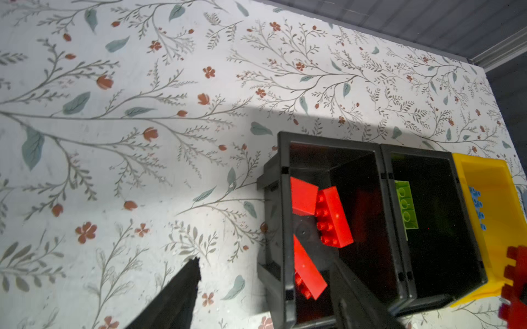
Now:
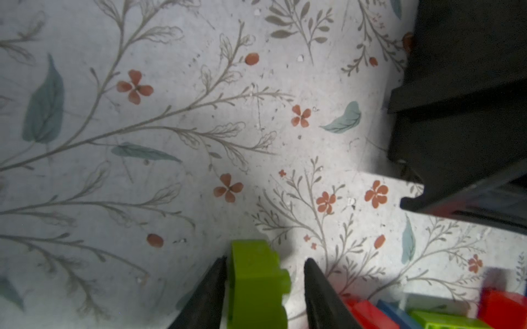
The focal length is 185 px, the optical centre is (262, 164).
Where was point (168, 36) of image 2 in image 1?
[125, 288]
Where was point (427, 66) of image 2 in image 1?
[269, 250]
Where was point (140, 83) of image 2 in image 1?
[111, 322]
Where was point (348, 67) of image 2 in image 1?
[231, 257]
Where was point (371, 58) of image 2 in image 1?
[244, 246]
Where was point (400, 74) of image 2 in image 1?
[263, 247]
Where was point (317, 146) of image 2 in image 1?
[221, 312]
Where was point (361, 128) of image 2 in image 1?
[246, 289]
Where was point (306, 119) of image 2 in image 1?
[211, 299]
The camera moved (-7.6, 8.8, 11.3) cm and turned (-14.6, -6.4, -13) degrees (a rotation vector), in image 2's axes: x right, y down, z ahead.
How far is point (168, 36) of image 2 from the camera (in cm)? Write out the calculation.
Same point in image 1: (125, 288)
Lens distortion: small, but non-square pixels can throw off triangulation
Depth ≈ 8.8 cm
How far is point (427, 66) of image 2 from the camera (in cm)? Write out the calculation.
Same point in image 1: (269, 250)
Lens distortion: small, but non-square pixels can throw off triangulation
Depth ≈ 10.4 cm
